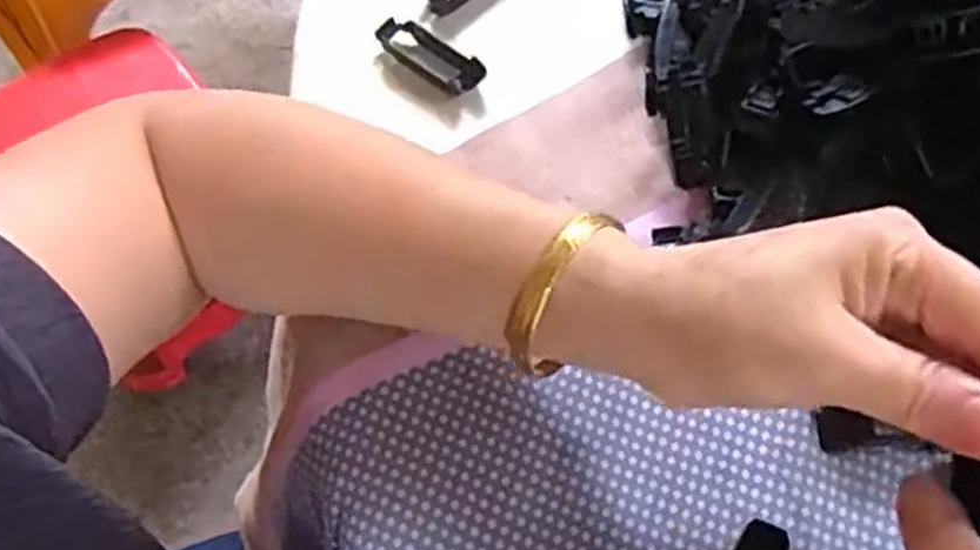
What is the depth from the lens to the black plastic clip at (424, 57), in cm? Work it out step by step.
Opposite edges: (379, 27), (477, 86)
True size across the view ≈ 5.1 cm
Size in pixels = sqrt((477 - 379)^2 + (86 - 27)^2) = 114 px
Focal length ≈ 870 px
Distance from the camera = focal length * true size / size in pixels = 870 * 5.1 / 114 = 38.9 cm
